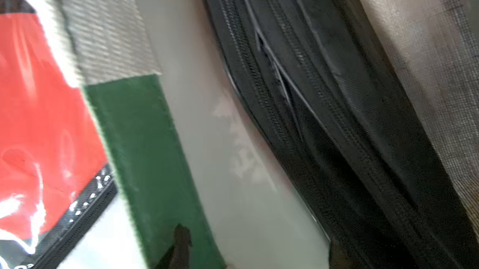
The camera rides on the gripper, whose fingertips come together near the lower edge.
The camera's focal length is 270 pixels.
- the long black zippered case near (325, 100) in-plane TCP correction: Right: 3.0 centimetres; up: 3.1 centimetres
- fingertips to the long black zippered case near (325, 100) along approach axis: 5.4 centimetres
